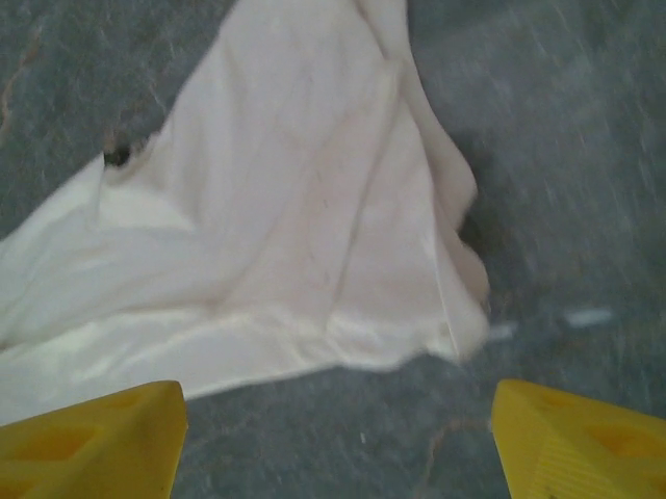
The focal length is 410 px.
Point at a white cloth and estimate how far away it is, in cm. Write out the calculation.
Pixel: (276, 239)
Opposite edges: (203, 59), (248, 381)
Apparent span = √((248 − 203)² + (381 − 59)²) = 325 px
Real span ≈ 24.8 cm
Distance from the camera = focal length × real span / apparent span = 410 × 24.8 / 325 = 31.3 cm
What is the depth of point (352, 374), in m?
0.30
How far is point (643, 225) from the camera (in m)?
0.23
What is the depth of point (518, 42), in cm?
22.4
